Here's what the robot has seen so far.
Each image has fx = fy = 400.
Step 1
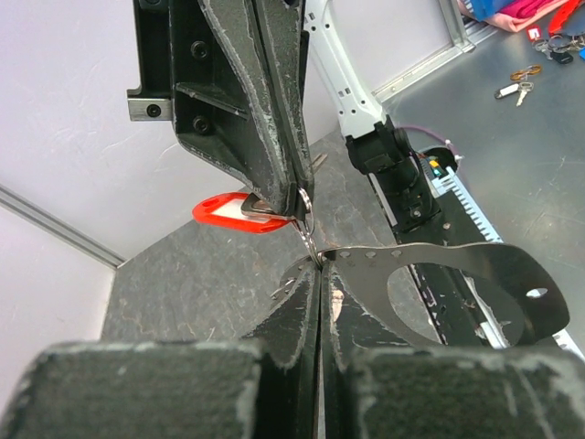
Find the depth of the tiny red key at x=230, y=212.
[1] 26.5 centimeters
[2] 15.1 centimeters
[2] 15.1 centimeters
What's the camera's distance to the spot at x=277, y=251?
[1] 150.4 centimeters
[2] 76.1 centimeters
[2] 76.1 centimeters
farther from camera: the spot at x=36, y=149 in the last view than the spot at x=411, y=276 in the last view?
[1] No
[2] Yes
[2] Yes
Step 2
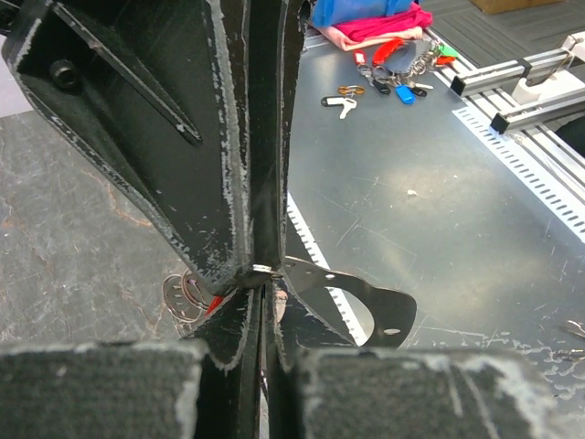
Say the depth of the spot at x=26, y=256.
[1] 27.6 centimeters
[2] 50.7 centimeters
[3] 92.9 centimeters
[2] 50.7 centimeters
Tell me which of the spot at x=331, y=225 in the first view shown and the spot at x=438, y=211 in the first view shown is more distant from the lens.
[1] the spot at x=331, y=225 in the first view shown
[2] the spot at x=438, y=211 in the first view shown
[1] the spot at x=331, y=225 in the first view shown
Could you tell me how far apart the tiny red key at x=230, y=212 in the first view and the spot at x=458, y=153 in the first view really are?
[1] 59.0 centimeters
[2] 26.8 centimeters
[1] 59.0 centimeters
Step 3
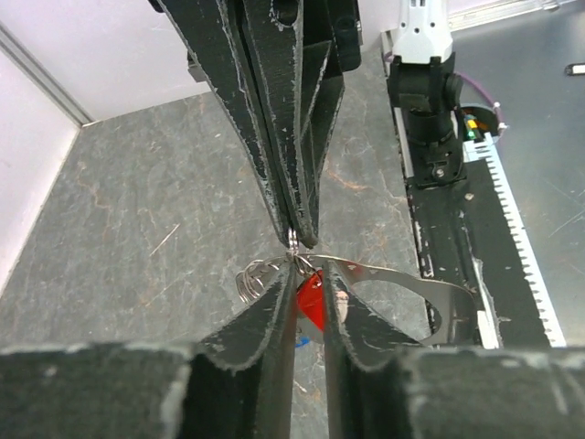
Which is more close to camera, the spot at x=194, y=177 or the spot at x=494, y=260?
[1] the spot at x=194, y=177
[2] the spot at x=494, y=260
[2] the spot at x=494, y=260
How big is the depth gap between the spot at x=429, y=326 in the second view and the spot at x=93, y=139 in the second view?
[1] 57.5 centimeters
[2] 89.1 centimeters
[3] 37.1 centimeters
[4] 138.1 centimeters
[3] 37.1 centimeters
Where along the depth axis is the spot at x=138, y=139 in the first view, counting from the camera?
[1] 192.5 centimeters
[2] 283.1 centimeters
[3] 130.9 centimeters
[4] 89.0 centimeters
[4] 89.0 centimeters
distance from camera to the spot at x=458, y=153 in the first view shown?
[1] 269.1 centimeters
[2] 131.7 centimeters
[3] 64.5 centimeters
[3] 64.5 centimeters
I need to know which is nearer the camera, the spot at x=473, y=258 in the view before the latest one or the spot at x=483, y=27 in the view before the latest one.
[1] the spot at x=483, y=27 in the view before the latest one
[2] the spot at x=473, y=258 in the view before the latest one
[2] the spot at x=473, y=258 in the view before the latest one
